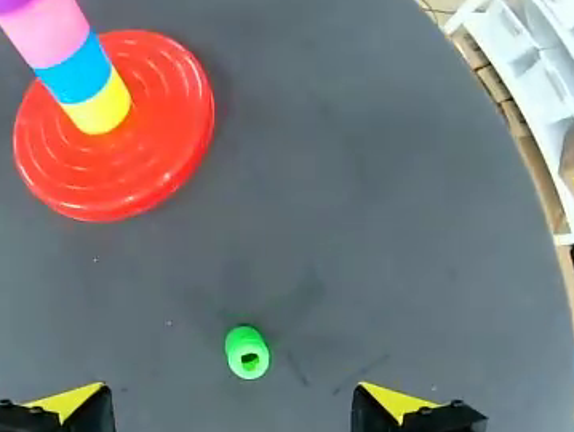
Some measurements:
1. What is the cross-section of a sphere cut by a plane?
Any plane cutting through a sphere makes a circle.
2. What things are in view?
Ring-toss-like stand, small hollow cylinder, dark table, gripper tips, white shelving
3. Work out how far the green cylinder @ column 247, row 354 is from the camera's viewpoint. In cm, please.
19.1
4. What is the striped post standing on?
The striped post is standing on a round red base.
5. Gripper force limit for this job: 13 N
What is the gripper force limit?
13 N
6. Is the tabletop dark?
Yes, it's dark grey
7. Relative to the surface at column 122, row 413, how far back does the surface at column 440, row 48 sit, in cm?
12.8
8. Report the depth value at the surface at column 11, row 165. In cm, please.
22.2
